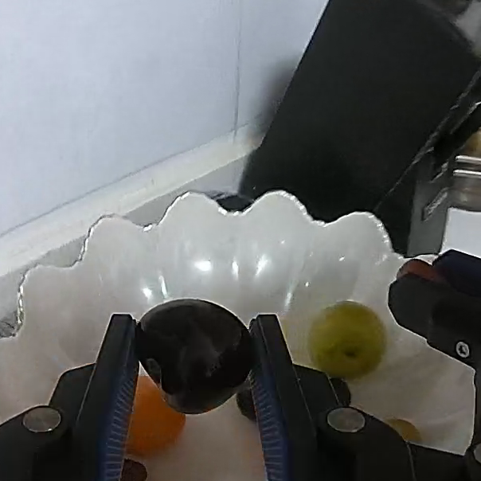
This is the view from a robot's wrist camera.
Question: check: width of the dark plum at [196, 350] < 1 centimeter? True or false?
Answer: false

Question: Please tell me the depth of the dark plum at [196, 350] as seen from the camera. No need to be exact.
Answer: approximately 0.11 meters

